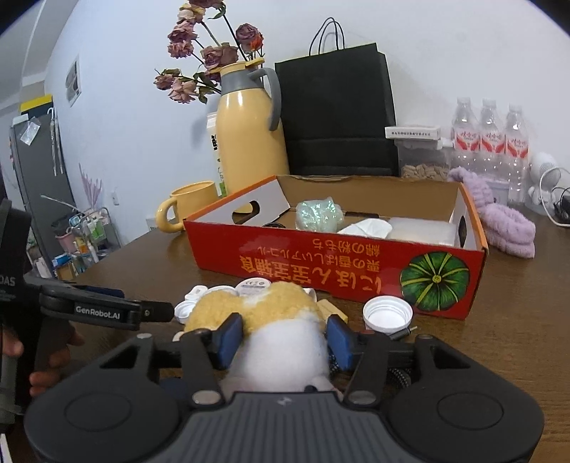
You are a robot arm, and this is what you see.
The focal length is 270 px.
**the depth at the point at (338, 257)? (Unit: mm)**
It's roughly 226 mm from the lens.

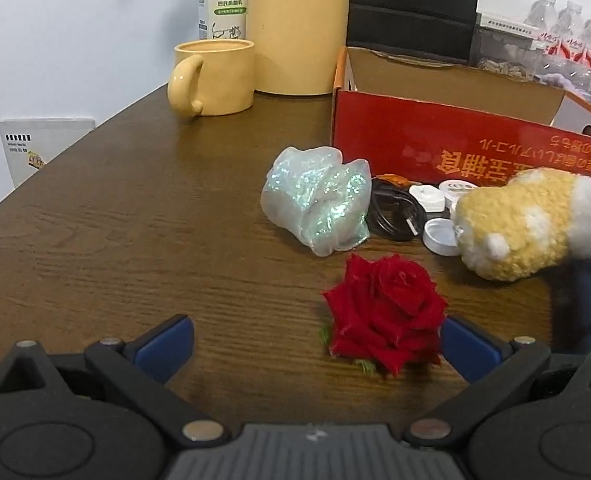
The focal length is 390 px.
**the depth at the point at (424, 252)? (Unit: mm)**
It's roughly 235 mm from the lens.

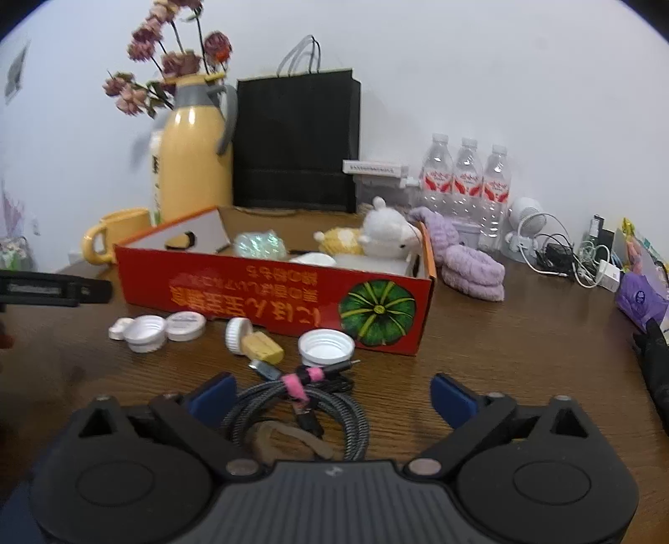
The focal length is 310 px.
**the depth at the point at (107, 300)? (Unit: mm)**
It's roughly 196 mm from the lens.

